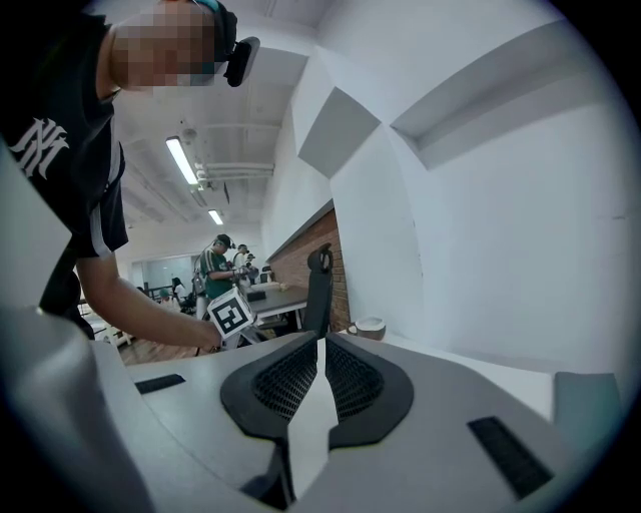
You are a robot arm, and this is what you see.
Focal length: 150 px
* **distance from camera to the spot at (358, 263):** 628 mm
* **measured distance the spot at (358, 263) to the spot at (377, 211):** 229 mm
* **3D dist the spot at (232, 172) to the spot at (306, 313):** 2484 mm
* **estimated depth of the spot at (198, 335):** 220 mm
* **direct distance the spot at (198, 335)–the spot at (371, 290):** 549 mm
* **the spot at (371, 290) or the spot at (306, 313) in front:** the spot at (371, 290)
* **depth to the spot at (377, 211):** 491 mm
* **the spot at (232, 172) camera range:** 2091 mm
